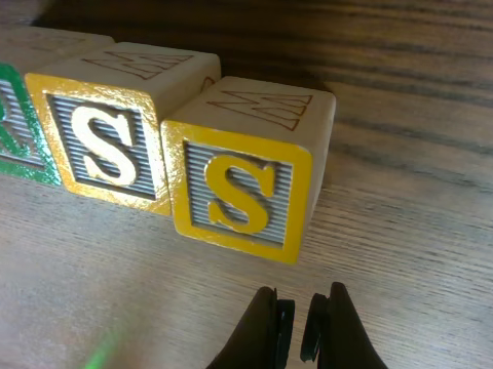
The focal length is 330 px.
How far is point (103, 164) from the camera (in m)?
0.076
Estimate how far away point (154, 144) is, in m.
0.068
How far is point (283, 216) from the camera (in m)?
0.070
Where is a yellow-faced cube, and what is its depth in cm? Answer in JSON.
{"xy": [247, 136], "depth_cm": 6.1}
